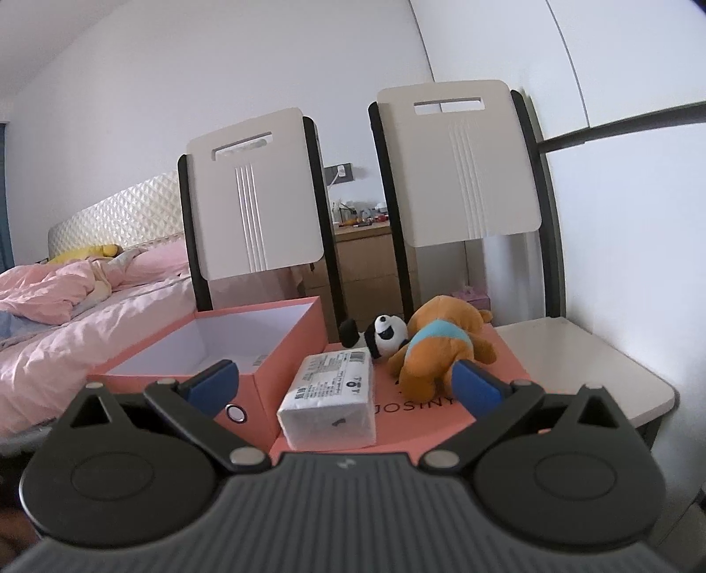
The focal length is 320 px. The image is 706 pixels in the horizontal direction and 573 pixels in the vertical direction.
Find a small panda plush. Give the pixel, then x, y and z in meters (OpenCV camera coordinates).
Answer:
(381, 336), at (0.056, 0.073, 0.456)

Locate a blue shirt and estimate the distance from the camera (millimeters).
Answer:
(438, 329), 376 millimeters

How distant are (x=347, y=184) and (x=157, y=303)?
1068mm

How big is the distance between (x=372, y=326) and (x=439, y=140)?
38.7 cm

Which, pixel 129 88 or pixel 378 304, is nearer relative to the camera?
pixel 378 304

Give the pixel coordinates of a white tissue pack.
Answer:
[331,398]

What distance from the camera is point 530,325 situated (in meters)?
0.570

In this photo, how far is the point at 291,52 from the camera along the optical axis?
134.7 cm

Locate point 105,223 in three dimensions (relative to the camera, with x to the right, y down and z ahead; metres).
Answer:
(-1.382, -0.356, 1.542)

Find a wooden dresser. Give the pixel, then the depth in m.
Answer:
[366, 264], 1.112 m

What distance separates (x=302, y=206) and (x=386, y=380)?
0.386 meters

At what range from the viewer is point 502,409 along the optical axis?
71 millimetres

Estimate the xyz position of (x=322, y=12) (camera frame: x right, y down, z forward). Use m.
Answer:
(-0.100, -1.414, 1.275)

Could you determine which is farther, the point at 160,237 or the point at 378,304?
the point at 160,237

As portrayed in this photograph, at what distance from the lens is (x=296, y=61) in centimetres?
135.6

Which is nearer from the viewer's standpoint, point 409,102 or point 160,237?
point 409,102

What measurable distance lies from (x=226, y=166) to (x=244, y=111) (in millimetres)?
1014

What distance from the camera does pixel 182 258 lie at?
1.139m

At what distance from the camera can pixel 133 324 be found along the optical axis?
1.706ft

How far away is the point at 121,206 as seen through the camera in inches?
59.51

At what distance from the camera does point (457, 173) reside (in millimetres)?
584
